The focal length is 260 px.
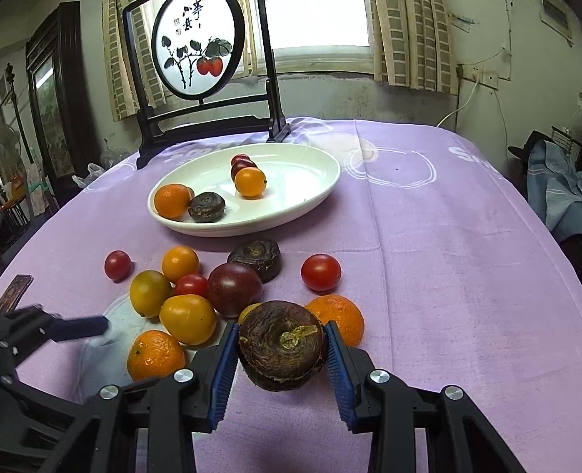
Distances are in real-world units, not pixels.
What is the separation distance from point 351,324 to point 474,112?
47.94 inches

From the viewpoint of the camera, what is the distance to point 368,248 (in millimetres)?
237

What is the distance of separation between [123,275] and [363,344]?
24.2cm

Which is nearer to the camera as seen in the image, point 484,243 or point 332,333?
point 332,333

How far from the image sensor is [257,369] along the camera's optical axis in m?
0.09

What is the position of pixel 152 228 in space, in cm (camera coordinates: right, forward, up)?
(-18.1, 30.2, 1.4)

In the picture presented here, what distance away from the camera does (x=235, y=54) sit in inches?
15.29

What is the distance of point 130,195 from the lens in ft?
1.31

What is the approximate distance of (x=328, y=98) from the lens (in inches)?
39.72

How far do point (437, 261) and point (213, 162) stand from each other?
0.36 metres

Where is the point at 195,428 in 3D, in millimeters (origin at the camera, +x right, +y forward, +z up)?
(-28, 55, -55)

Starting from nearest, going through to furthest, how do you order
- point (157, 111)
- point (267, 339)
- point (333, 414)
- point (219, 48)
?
point (267, 339), point (333, 414), point (219, 48), point (157, 111)

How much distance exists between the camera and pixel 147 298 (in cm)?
17.2

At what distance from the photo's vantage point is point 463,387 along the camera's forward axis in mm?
117

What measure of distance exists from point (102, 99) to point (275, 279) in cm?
171.6

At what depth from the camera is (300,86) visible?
99.6 cm

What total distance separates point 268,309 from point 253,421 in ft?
0.26

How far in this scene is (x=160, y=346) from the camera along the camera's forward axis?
0.447 ft

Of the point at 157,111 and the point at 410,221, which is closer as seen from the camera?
the point at 410,221

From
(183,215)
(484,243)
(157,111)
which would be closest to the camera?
(484,243)

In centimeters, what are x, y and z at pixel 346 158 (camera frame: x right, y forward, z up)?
(9.1, 40.0, 12.9)

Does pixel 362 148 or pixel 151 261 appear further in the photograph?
pixel 362 148

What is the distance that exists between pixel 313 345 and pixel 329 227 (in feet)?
0.59
